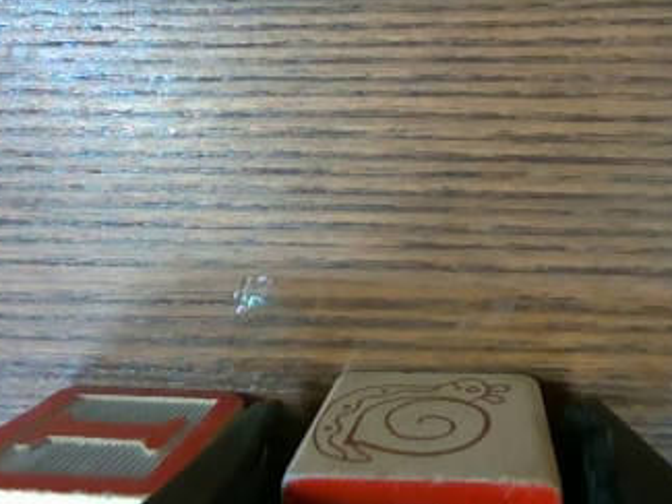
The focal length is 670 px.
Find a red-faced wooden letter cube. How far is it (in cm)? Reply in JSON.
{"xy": [420, 478], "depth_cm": 7.3}
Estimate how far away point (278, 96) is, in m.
0.10
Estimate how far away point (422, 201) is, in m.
0.10
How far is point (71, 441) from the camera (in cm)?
8.7
